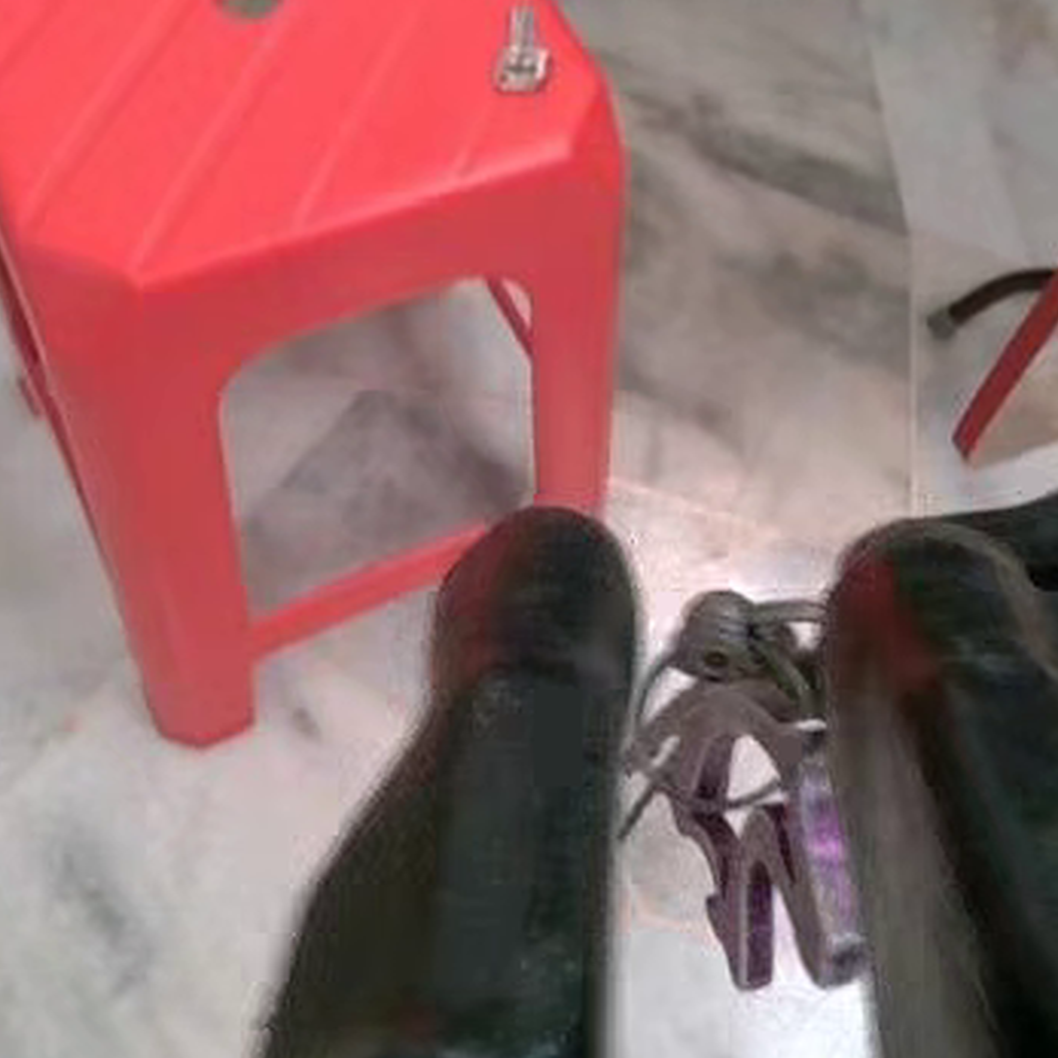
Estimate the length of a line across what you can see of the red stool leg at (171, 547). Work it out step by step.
Real size ≈ 7.0 cm
Opposite edges: (107, 564), (237, 531)
Size in pixels = √((237 − 107)² + (564 − 531)²) = 134 px
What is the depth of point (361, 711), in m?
0.86
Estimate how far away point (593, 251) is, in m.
0.59
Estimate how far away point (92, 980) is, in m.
0.76
